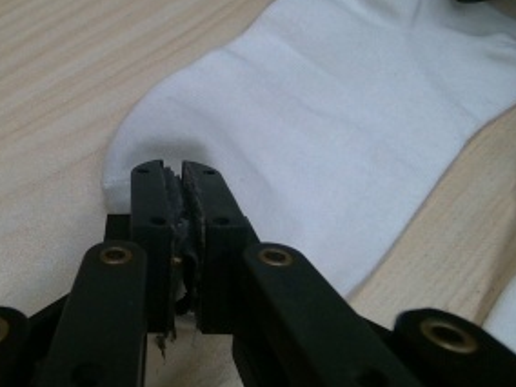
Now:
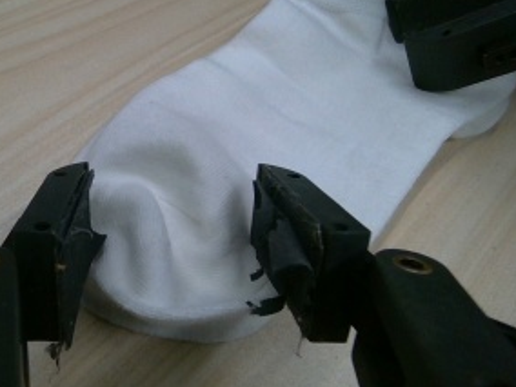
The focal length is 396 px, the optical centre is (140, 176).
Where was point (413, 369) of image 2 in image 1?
on the gripper
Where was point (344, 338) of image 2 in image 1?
on the gripper
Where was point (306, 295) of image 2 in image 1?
on the gripper
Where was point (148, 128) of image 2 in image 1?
moved
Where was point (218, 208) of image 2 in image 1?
hidden
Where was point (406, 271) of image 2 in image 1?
on the gripper
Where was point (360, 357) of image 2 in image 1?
on the gripper
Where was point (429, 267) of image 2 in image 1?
on the gripper
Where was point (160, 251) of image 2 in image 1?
out of view
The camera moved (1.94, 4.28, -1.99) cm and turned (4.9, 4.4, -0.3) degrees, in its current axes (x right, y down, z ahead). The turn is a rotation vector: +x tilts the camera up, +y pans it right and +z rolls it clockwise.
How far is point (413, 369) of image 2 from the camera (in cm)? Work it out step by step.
In image 1: it moves with the camera, so can't triangulate
Depth by eye ≈ 4.9 cm
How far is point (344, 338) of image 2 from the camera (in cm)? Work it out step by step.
In image 1: it moves with the camera, so can't triangulate
Depth by eye ≈ 7.2 cm
